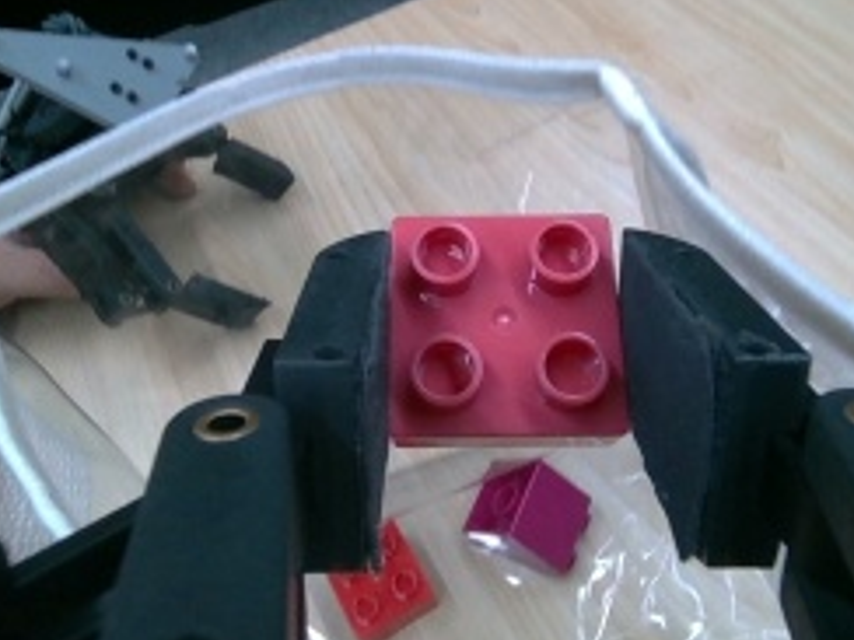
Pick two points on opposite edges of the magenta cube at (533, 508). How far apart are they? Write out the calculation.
True size ≈ 3.6 cm
Edges: (514, 558), (550, 467)
Apparent size = √((550 − 514)² + (558 − 467)²) = 98 px
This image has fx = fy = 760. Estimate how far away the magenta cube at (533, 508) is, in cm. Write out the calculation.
Depth = focal length × true size ÷ apparent size = 760 × 3.6 ÷ 98 = 27.9 cm
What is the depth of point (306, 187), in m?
0.43
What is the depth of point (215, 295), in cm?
34.6
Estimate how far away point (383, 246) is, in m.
0.10
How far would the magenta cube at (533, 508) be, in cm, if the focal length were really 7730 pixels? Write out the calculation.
Depth = focal length × true size ÷ apparent size = 7730 × 3.6 ÷ 98 = 284.0 cm
